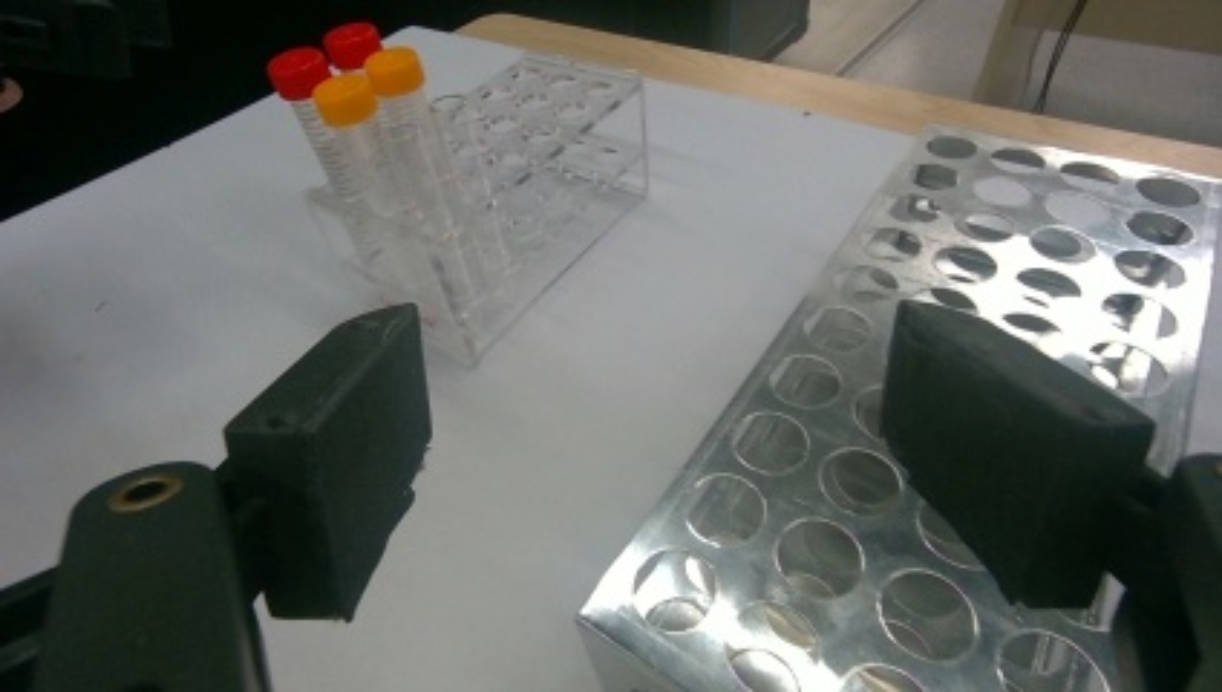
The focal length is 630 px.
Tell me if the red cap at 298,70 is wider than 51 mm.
No.
